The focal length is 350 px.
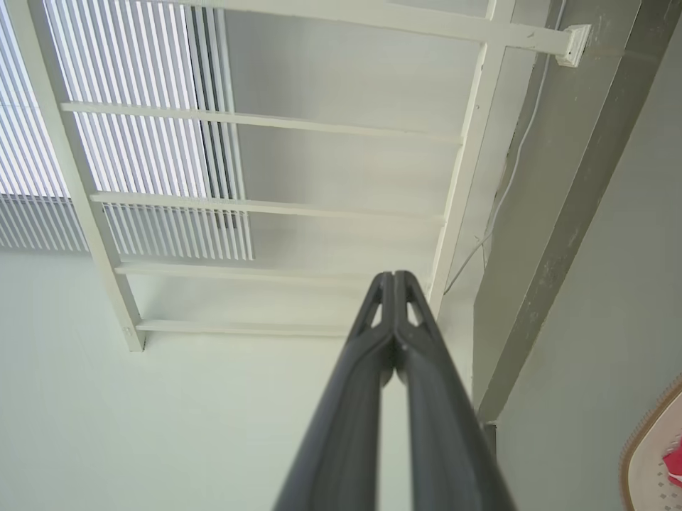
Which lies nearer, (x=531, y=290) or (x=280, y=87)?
(x=531, y=290)

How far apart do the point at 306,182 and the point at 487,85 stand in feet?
1.845

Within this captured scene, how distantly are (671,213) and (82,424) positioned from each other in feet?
4.704

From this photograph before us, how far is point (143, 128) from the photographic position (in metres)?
0.838

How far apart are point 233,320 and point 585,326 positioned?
933 millimetres

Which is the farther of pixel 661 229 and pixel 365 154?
pixel 365 154

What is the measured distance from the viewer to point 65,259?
1.195 metres

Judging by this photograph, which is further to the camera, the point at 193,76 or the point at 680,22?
the point at 193,76

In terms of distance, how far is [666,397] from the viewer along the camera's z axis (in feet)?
1.055

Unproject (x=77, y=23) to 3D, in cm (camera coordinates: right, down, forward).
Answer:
(-53.4, -47.2, 73.6)

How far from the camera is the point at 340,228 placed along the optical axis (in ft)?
3.571

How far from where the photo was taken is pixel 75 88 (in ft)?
2.603

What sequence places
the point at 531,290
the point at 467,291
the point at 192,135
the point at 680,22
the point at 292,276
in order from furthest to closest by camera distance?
the point at 467,291, the point at 292,276, the point at 192,135, the point at 531,290, the point at 680,22

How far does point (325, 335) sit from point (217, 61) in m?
0.751

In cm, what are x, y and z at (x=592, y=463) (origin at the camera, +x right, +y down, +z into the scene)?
(47.2, 39.6, 59.5)

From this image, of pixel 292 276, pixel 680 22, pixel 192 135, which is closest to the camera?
pixel 680 22

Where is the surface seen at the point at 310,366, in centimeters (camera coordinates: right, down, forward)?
(-9.1, 33.5, 106.8)

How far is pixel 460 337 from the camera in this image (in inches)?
42.22

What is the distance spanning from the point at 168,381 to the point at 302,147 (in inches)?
30.61

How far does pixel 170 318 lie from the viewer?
1.105m

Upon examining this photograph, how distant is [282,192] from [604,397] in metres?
0.923

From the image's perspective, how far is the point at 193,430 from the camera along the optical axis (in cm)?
101.2

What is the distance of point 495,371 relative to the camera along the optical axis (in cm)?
89.2
